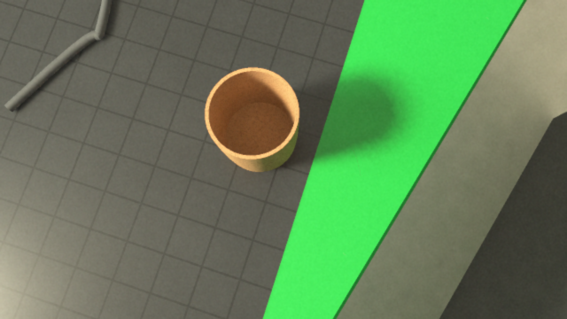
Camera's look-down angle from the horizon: 80 deg
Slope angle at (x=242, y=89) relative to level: 89 deg
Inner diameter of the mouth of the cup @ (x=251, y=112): 4.2 cm
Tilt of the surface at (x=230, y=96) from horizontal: 89 deg
